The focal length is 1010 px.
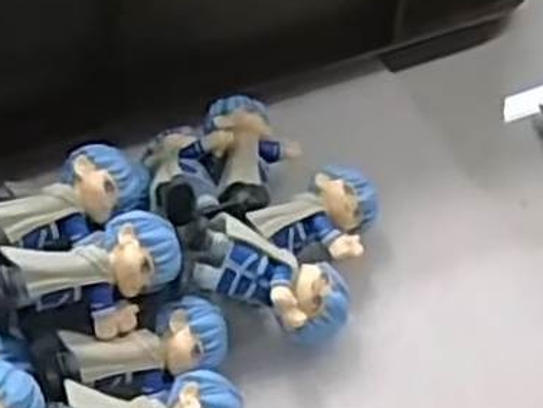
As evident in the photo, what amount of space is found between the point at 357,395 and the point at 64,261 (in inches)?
4.40

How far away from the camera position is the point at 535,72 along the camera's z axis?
46.2 cm

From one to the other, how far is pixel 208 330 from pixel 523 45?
0.230m

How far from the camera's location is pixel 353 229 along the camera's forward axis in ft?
1.225

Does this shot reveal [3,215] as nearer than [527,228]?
Yes

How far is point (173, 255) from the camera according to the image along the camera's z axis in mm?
331

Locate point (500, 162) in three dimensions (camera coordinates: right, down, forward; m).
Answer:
(0.095, -0.017, 0.424)

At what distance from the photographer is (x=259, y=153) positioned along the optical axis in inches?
15.30

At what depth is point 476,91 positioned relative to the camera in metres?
0.453

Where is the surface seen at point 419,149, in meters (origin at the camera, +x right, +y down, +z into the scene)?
(0.062, -0.023, 0.425)

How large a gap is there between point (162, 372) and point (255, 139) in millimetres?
103

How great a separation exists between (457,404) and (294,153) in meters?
0.117

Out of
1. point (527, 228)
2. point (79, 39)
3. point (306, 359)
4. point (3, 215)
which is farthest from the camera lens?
point (79, 39)

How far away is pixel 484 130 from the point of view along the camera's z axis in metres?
0.437

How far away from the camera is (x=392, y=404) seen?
34.7 centimetres

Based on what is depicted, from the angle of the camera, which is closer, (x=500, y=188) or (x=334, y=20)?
(x=500, y=188)

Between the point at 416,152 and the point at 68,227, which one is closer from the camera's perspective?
the point at 68,227

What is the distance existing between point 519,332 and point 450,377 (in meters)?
0.033

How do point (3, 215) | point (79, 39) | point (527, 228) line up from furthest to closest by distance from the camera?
point (79, 39) → point (527, 228) → point (3, 215)

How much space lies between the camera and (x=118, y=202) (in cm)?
34.5

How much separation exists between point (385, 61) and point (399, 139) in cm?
4.9

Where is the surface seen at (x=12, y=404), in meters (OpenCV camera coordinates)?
(-0.073, 0.057, 0.282)

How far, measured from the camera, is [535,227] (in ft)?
1.314
